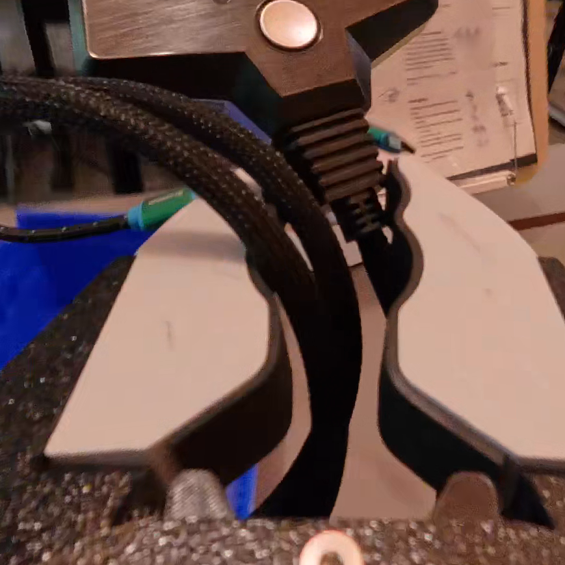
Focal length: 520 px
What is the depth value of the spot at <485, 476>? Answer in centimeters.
6.4 cm

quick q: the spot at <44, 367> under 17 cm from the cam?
yes

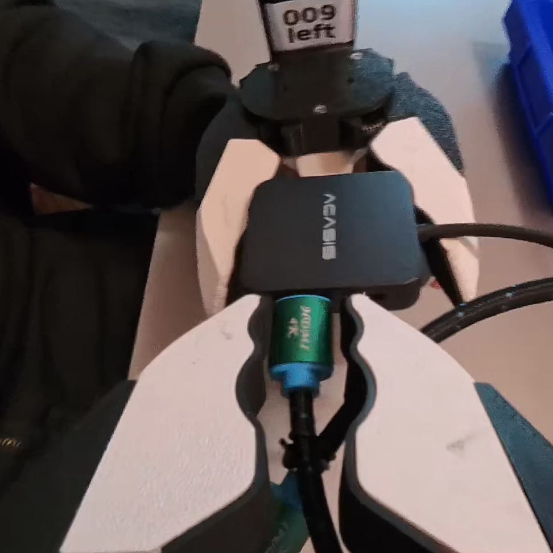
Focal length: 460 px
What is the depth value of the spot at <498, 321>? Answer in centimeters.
30.4 cm

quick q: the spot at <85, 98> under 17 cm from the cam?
no

